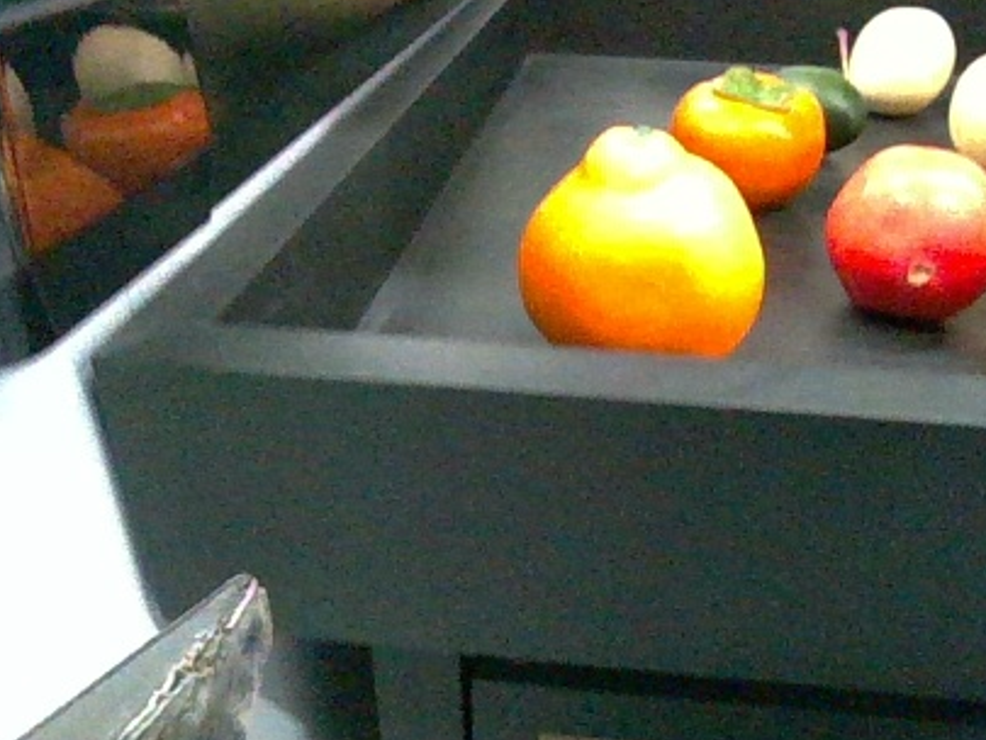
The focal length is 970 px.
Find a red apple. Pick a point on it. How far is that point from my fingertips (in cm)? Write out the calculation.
Where the fingertips would meet: at (651, 619), depth ≈ 10.2 cm
Red apple: at (921, 220), depth ≈ 37.4 cm
Forward = object depth - fingertip depth = 37.4 - 10.2 = 27.2 cm
Right of the fingertips ≈ 12.8 cm
Down from the fingertips ≈ -9.7 cm
Total distance = √(forward² + right² + down²) = √(27.2² + 12.8² + (-9.7)²) = 31.6 cm
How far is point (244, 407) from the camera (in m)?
0.22
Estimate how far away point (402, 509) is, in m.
0.23
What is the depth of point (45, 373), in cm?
20.4
